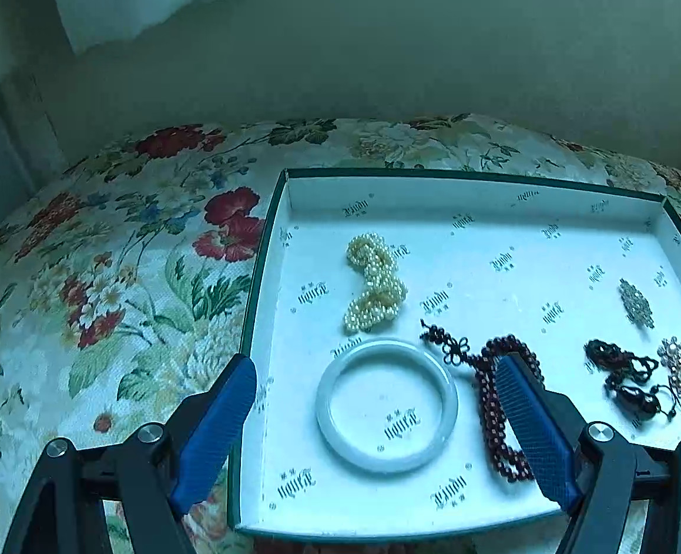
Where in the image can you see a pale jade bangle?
(386, 406)

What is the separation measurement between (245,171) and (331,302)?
180 millimetres

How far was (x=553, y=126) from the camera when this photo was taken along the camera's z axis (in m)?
0.404

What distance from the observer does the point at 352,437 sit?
0.536 ft

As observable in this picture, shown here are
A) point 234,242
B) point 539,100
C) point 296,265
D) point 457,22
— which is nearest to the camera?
point 296,265

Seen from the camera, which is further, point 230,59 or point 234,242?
point 230,59

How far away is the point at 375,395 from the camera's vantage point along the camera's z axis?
17.6 cm

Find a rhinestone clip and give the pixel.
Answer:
(636, 303)

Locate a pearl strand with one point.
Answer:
(375, 283)

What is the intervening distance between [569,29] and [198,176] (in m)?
0.458

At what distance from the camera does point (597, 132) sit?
1.310 ft

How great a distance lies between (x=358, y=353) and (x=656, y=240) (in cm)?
28.7

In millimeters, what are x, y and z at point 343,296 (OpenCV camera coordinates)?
(2, 12, 213)

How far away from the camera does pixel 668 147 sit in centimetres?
38.6

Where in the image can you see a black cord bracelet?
[627,383]

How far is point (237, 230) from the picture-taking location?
267mm

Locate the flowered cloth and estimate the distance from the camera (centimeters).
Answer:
(84, 297), 21.9 centimeters

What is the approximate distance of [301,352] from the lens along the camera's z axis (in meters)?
0.192

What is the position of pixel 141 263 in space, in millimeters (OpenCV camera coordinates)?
(-145, -8, 235)

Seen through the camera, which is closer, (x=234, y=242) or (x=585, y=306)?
(x=585, y=306)

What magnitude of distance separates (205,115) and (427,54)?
274 mm

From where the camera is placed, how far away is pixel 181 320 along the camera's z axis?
20.8 centimetres
